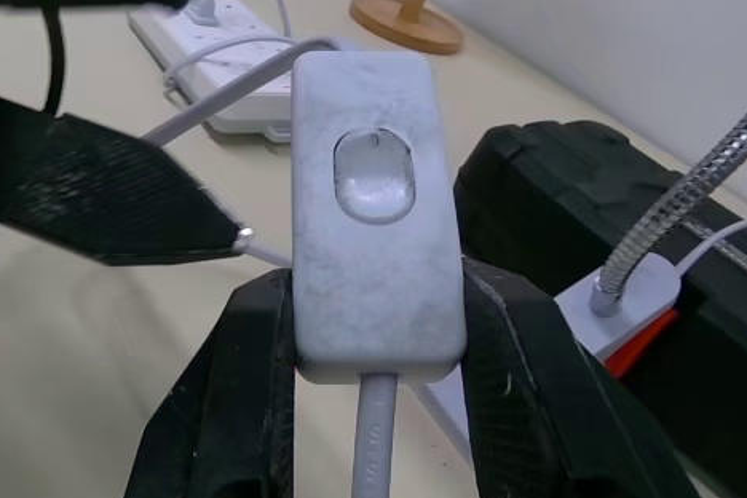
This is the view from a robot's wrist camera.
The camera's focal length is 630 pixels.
Checking: how far is the switch located at 374,203 from my camera right now? Round it. Don't use digits. Answer: nine centimetres
